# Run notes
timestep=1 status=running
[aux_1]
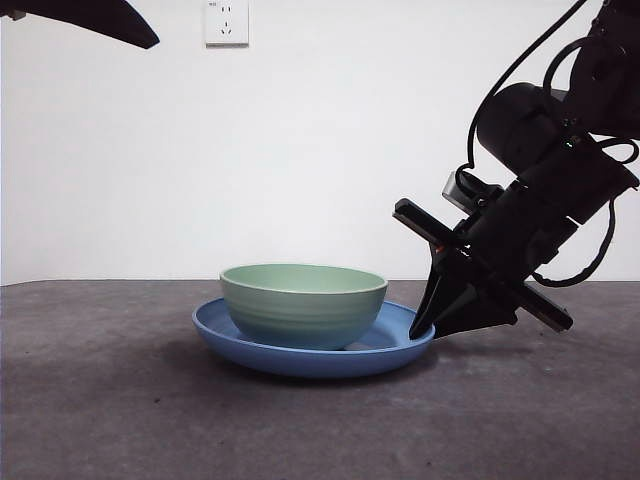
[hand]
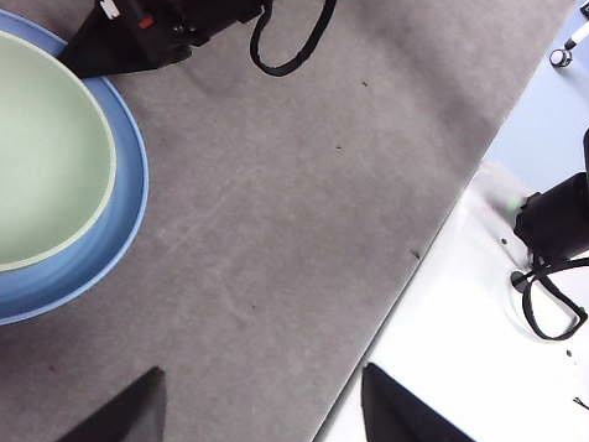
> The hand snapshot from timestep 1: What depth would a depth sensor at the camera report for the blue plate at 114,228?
30.8 centimetres
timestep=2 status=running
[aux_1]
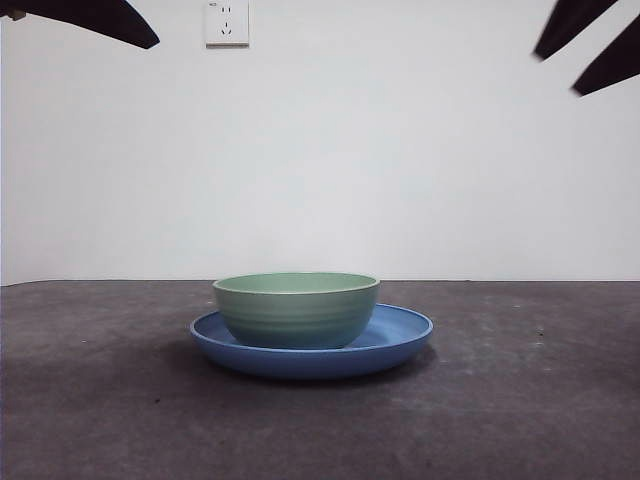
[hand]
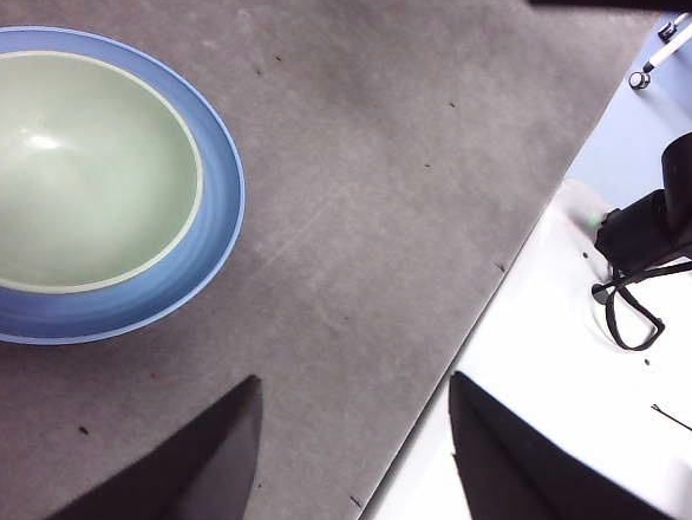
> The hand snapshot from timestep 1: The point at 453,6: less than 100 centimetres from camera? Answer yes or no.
yes
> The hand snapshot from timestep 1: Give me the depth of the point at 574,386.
47.3 centimetres
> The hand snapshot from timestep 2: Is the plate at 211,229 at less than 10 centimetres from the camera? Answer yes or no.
no
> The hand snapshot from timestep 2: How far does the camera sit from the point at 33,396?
28.2 centimetres
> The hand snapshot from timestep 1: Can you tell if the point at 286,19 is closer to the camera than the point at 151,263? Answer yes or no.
no
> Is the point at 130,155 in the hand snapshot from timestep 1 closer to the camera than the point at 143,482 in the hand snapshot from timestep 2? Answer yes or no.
no
